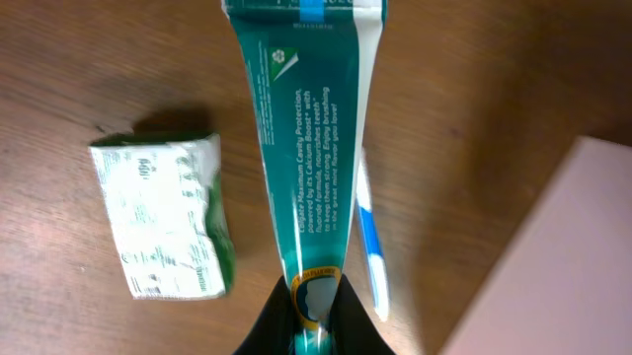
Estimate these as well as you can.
(1) Need the closer of point (291, 251) and point (223, 336) to the camera.
Solution: Point (291, 251)
(2) Looking at this photo, what's the depth of point (504, 44) (cm)?
Solution: 16.0cm
(3) whether point (166, 181) is farther from the viewer than point (402, 202)
Solution: No
